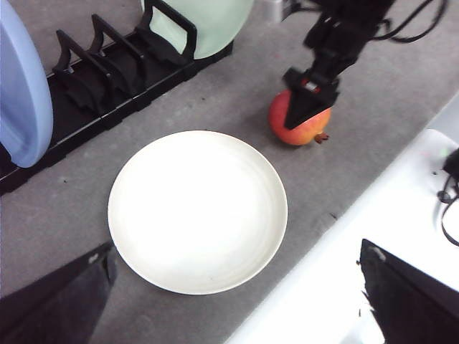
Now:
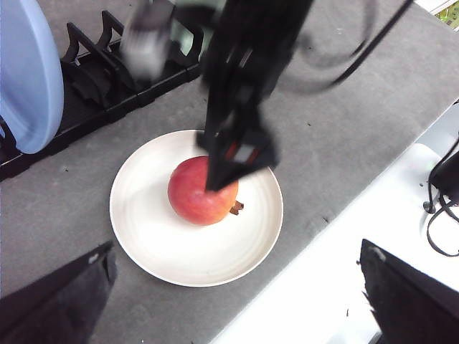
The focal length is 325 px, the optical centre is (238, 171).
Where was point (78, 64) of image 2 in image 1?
[72, 71]
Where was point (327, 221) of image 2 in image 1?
[335, 218]
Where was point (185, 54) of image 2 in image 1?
[180, 52]
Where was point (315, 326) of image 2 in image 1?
[326, 329]
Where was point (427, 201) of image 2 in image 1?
[441, 190]
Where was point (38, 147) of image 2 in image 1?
[33, 160]
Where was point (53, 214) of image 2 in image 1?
[53, 227]
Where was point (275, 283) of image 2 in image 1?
[282, 286]
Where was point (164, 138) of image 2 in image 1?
[163, 141]
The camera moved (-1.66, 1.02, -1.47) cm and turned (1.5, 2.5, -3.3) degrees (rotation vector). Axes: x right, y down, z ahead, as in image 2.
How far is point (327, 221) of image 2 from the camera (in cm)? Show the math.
Same point in image 1: (335, 218)
Lens distortion: small
Without the rotation = (335, 218) rotated by (-1.5, -2.5, 3.3) degrees = (317, 231)
Disparity in x = 317 - 327 = -10 px
Pixels from centre = 317 - 238 = 79 px
Depth = (focal length · move right - pixels from centre · move ahead) / disparity = (325 · (-1.66) - 79 · (-1.47)) / (-10) = (-539.5 - (-116.13)) / (-10) = -423.37 / (-10) = 42.3 cm
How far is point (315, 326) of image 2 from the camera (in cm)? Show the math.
Same point in image 1: (326, 329)
Lens distortion: small
Without the rotation = (326, 329) rotated by (-1.5, -2.5, 3.3) degrees = (303, 342)
Disparity in y = 342 - 326 = 16 px
Pixels from centre = 342 - 171 = 171 px
Depth = (focal length · move down - pixels from centre · move ahead) / disparity = (325 · 1.02 - 171 · (-1.47)) / 16 = (331.5 - (-251.37)) / 16 = 582.87 / 16 = 36.4 cm
